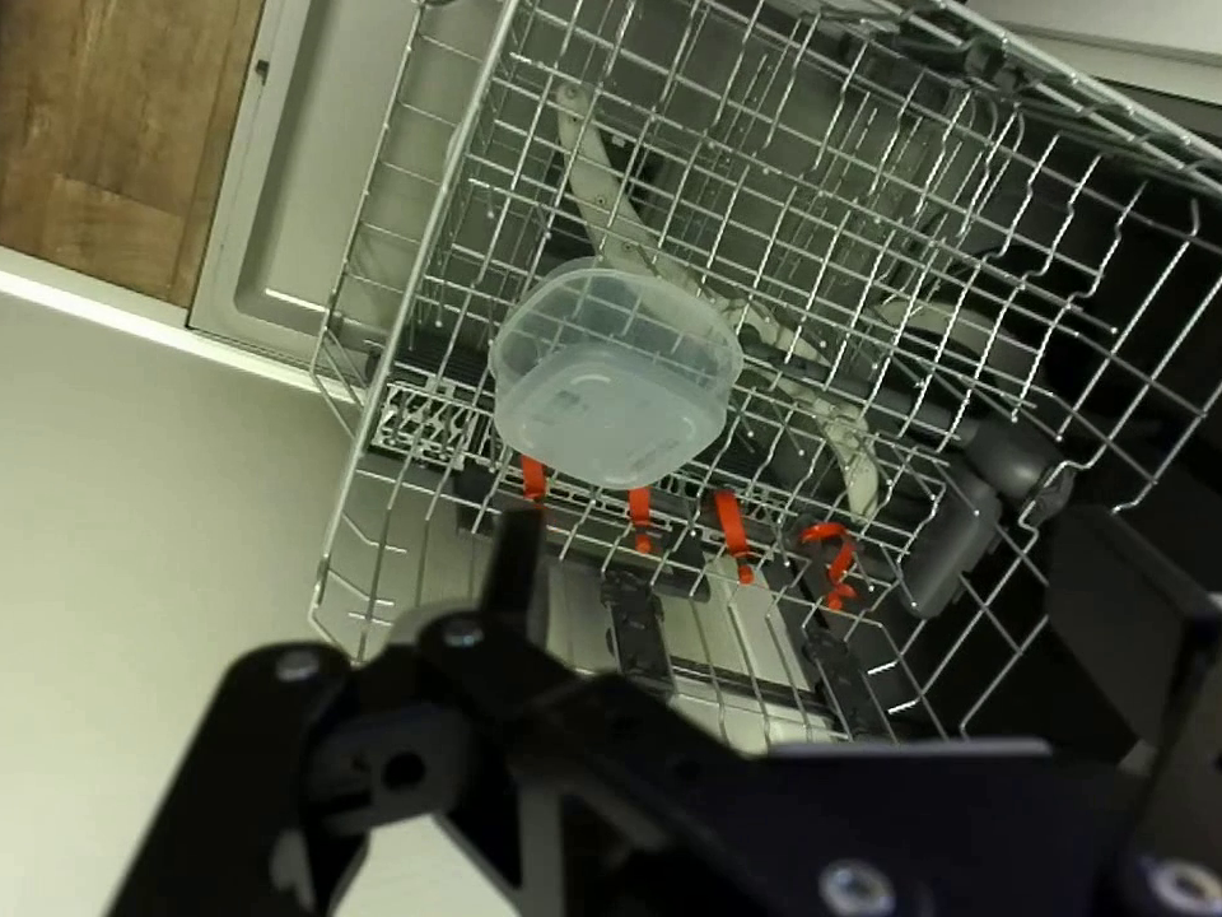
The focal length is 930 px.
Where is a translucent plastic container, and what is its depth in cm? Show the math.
Pixel: (616, 358)
Opposite edges: (579, 478), (640, 276)
Size in pixels = sqrt((640 - 579)^2 + (478 - 276)^2) = 211 px
Actual size ≈ 14.9 cm
Distance from the camera = focal length * actual size / size in pixels = 930 * 14.9 / 211 = 65.7 cm
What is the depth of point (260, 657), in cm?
10.7
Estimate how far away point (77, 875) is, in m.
0.562
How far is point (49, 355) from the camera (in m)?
1.009
